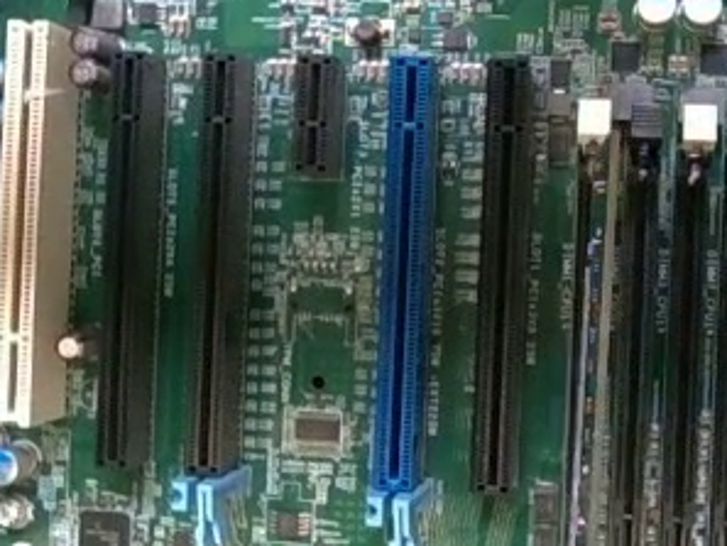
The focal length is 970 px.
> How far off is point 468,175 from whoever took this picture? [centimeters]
20.7 cm
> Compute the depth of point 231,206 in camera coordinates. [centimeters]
21.6 cm
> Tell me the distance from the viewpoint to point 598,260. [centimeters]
19.5 cm
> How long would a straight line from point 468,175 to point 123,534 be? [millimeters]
111 mm
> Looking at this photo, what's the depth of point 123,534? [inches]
8.9 in
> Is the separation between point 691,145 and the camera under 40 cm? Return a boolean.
True
